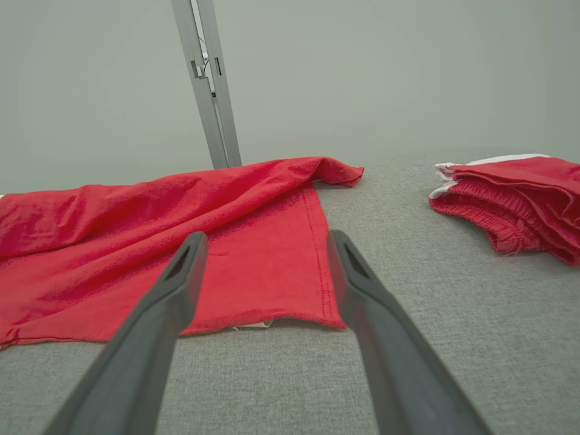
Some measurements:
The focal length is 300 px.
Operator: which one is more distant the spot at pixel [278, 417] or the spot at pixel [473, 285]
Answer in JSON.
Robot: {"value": "spot at pixel [473, 285]"}
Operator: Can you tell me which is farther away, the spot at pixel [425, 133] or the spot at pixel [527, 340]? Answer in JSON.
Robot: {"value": "spot at pixel [425, 133]"}
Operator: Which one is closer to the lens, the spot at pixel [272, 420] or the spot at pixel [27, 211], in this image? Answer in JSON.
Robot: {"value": "spot at pixel [272, 420]"}
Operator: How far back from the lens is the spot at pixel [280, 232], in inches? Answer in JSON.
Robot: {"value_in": 11.7}
